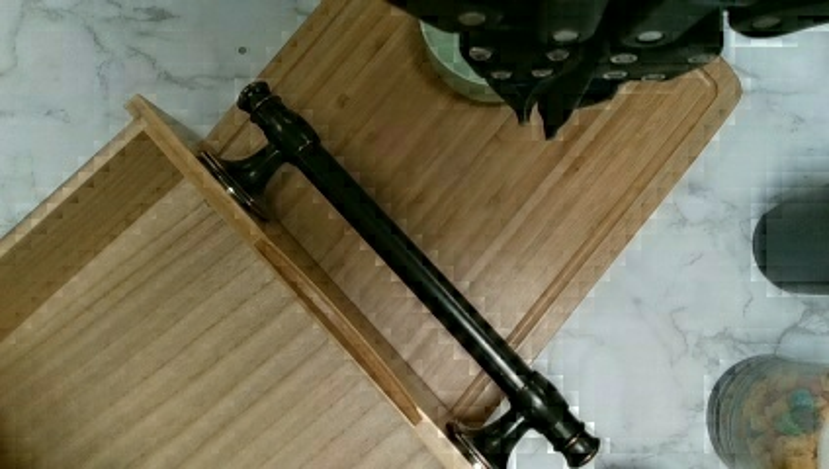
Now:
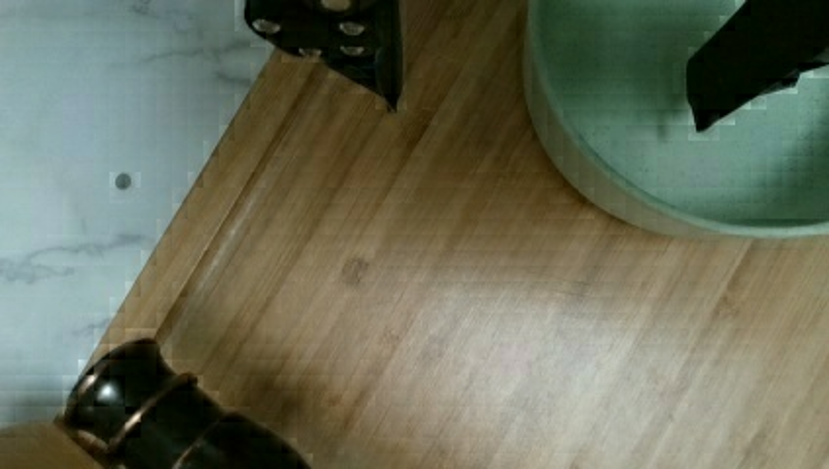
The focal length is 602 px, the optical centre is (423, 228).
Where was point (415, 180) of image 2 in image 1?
[375, 63]
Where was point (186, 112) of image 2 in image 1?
[276, 22]
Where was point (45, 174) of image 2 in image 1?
[205, 41]
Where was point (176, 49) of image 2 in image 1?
out of view
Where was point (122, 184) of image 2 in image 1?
[241, 51]
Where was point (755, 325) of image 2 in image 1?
[508, 142]
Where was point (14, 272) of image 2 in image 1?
[184, 83]
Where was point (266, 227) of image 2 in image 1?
[307, 74]
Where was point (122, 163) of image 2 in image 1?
[243, 41]
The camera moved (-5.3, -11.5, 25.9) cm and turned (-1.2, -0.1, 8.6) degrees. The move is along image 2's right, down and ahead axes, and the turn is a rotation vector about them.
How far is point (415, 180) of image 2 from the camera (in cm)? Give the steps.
In image 1: (375, 63)
Lens distortion: small
With the camera's turn undone = (375, 63) rotated by (1.2, 0.1, -8.6) degrees = (351, 58)
Disparity in y = 58 - 180 = -122 px
Pixels from centre = 58 - 228 = -170 px
Depth = (focal length * move down - pixels from centre * move ahead) / disparity = (602 * (-11.5) - (-170) * 25.9) / (-122) = (-6923 - (-4403)) / (-122) = -2520 / (-122) = 20.7 cm
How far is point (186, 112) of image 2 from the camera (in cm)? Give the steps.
In image 1: (276, 22)
Lens distortion: small
With the camera's turn undone = (276, 22) rotated by (1.2, 0.1, -8.6) degrees = (246, 32)
Disparity in y = 32 - 112 = -80 px
Pixels from centre = 32 - 228 = -196 px
Depth = (focal length * move down - pixels from centre * move ahead) / disparity = (602 * (-11.5) - (-196) * 25.9) / (-80) = (-6923 - (-5076.4)) / (-80) = -1846.6 / (-80) = 23.1 cm
